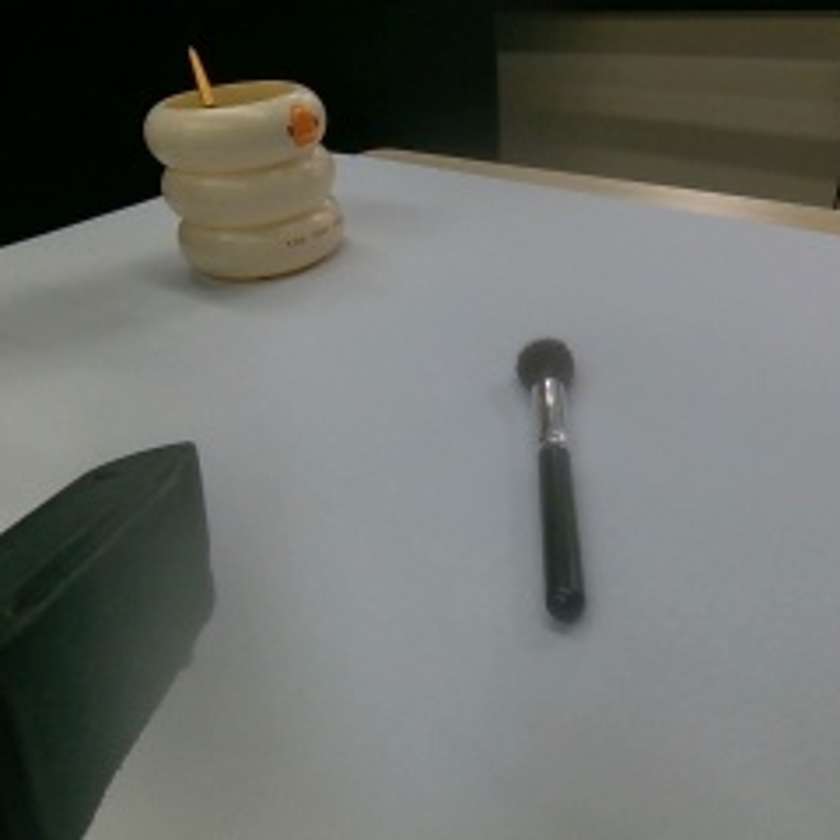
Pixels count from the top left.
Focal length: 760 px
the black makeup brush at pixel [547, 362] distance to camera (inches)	12.6
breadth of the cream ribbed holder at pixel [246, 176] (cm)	9.6
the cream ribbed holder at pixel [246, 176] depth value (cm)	42.3
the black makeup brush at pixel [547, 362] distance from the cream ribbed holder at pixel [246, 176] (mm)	222
